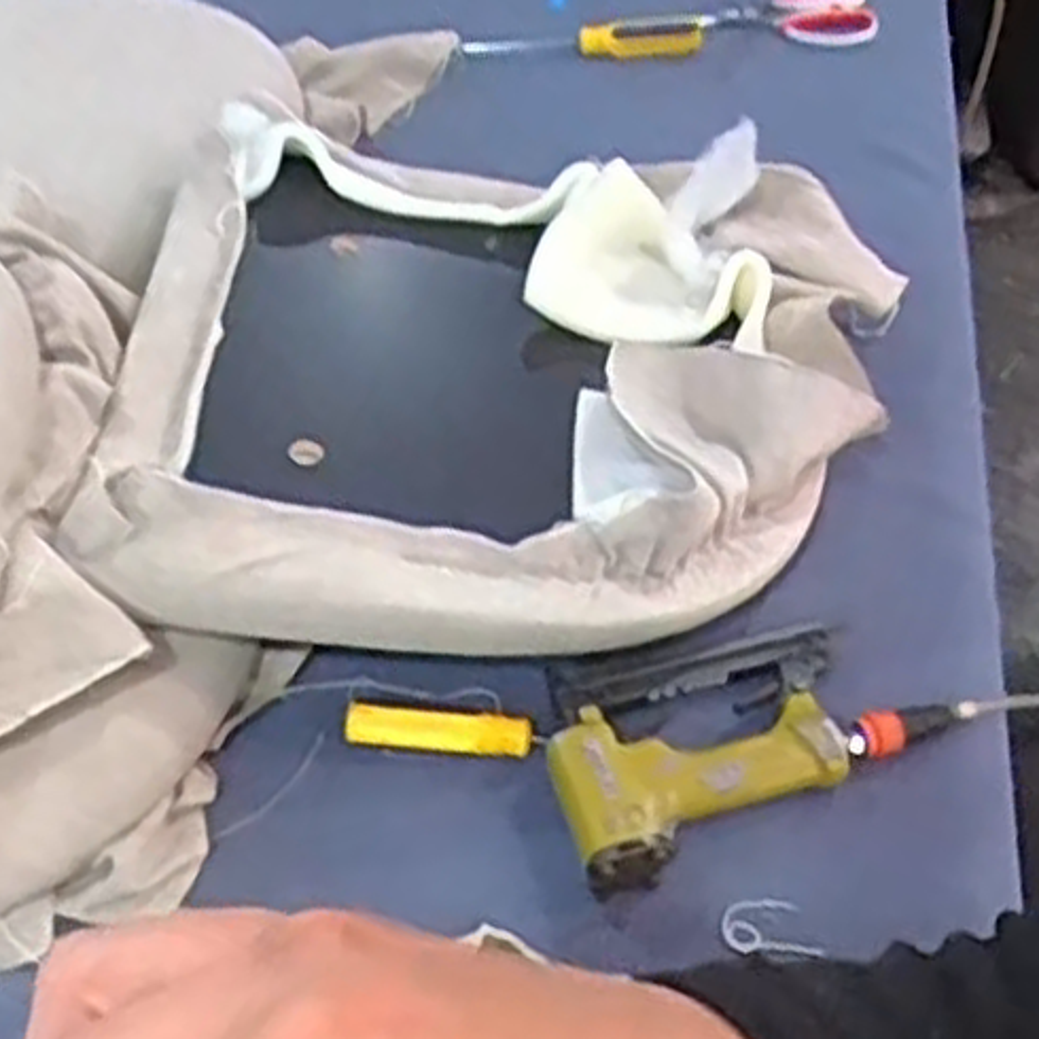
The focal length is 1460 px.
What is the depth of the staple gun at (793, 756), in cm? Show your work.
Opposite edges: (598, 895), (953, 707)
Physical size ≈ 24.4 cm
Size in the image = sqrt((953 - 598)^2 + (895 - 707)^2) = 402 px
Distance = focal length * physical size / size in the image = 1460 * 24.4 / 402 = 88.6 cm
